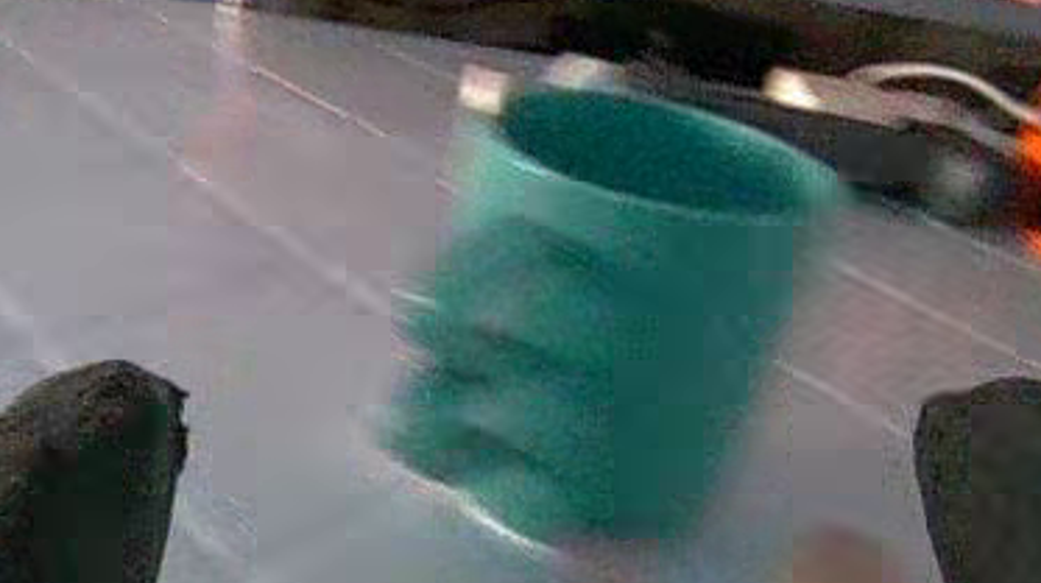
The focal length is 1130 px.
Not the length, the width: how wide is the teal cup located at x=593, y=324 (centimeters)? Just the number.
7.1
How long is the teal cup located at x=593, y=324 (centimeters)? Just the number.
11.1
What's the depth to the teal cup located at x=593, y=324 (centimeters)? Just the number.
22.4
